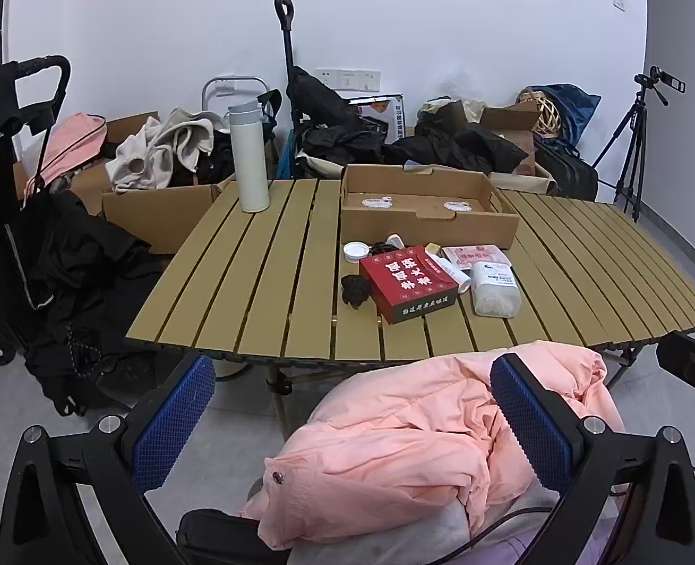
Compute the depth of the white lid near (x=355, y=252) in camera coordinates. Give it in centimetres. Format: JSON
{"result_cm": 50.4}
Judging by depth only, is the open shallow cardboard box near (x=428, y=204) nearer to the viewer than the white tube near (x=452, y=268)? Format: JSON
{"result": false}
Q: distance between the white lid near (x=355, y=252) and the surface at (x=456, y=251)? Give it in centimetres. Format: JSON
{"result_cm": 16.6}
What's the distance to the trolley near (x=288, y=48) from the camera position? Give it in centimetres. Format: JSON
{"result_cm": 79.7}
